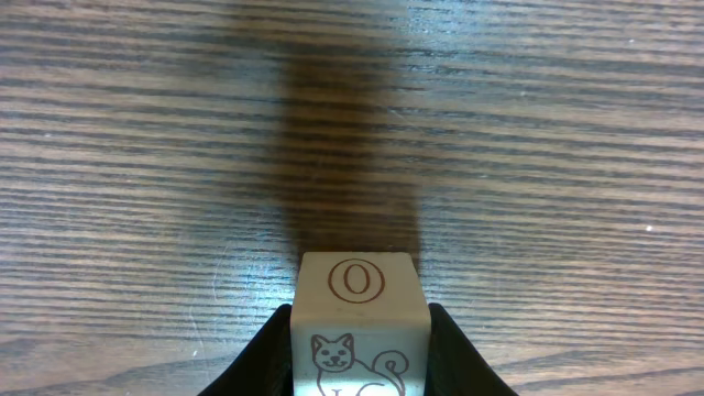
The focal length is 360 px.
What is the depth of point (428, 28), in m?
0.083
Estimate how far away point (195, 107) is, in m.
0.087
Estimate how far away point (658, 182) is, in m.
0.098
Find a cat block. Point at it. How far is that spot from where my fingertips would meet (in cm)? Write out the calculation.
Where the fingertips would meet: at (350, 325), depth ≈ 9.5 cm
Cat block: at (360, 314), depth ≈ 7.8 cm
Forward = object depth - fingertip depth = 7.8 - 9.5 = -1.7 cm
Right of the fingertips ≈ 0.2 cm
Down from the fingertips ≈ -0.8 cm
Straight-line distance = √(forward² + right² + down²) = √((-1.7)² + 0.2² + (-0.8)²) = 1.9 cm
